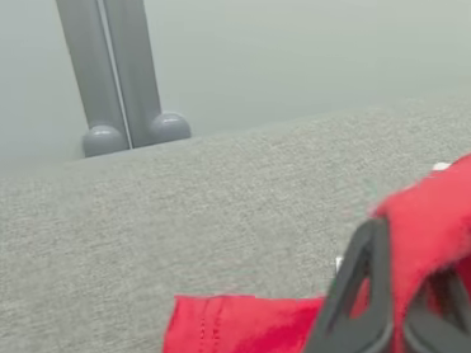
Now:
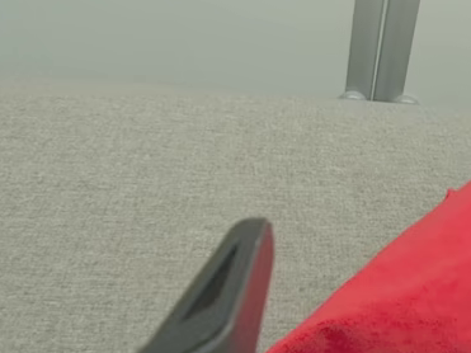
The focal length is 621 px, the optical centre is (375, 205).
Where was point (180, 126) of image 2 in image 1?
out of view
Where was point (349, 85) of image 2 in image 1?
[92, 118]
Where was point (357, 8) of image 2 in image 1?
[68, 24]
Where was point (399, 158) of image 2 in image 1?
[106, 246]
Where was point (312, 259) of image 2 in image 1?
out of view
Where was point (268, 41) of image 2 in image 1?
out of view
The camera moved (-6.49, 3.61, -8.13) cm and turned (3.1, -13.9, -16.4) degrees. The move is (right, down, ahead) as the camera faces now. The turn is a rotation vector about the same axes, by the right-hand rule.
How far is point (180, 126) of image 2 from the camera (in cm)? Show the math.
Same point in image 1: out of view, so can't triangulate
Estimated depth ≈ 36.2 cm
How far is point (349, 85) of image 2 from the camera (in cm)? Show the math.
Same point in image 1: (92, 118)
Lens distortion: small
Without the rotation = (92, 118) rotated by (-3.1, 13.9, 16.4) degrees = (286, 107)
Shift in x = 286 − 349 = -63 px
Pixels from centre = 286 − 375 = -89 px
Depth = (focal length × move right − pixels from centre × move ahead) / shift = (621 × (-6.49) − (-89) × (-8.13)) / (-63) = (-4030.29 − 723.57) / (-63) = -4753.86 / (-63) = 75.5 cm
